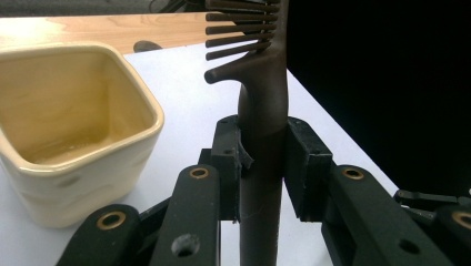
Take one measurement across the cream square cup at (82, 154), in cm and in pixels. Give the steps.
Physical size ≈ 12.7 cm
Edge pixels: (82, 42), (82, 217)
Size in the image = 217 - 42 = 175 px
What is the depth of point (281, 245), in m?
0.270
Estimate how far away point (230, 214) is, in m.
0.082
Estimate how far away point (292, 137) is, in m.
0.090
